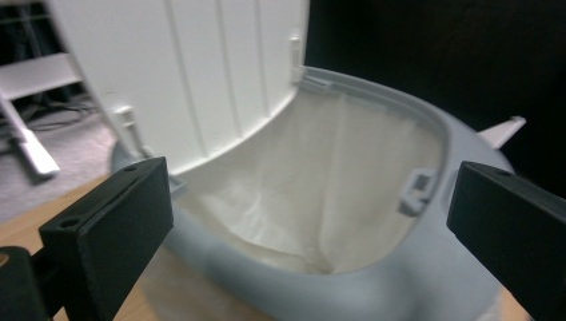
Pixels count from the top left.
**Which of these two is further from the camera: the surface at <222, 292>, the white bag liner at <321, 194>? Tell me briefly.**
Farther: the white bag liner at <321, 194>

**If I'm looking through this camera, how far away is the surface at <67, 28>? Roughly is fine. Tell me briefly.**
It's 11cm away.

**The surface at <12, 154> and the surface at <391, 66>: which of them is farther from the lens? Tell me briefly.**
The surface at <12, 154> is further away.

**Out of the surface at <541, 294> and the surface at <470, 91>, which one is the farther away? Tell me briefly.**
It would be the surface at <470, 91>.

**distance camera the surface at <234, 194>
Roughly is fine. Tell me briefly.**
Around 27cm.

